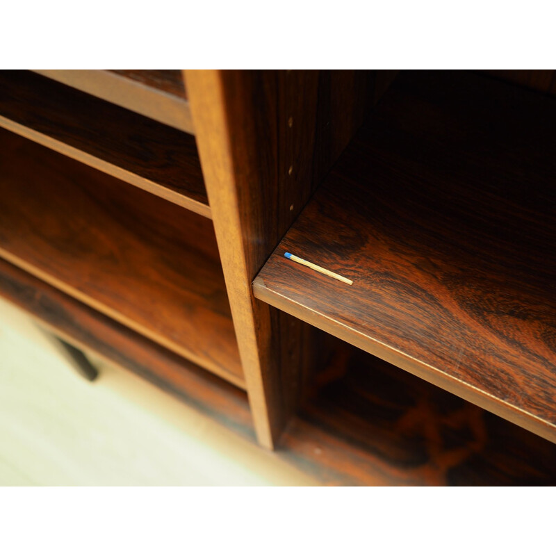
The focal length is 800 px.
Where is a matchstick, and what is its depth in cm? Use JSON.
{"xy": [317, 268], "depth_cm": 44.0}
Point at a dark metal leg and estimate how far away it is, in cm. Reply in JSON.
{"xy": [74, 356], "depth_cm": 77.9}
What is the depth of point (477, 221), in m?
0.453
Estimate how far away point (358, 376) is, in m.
0.722
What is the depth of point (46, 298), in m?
0.737
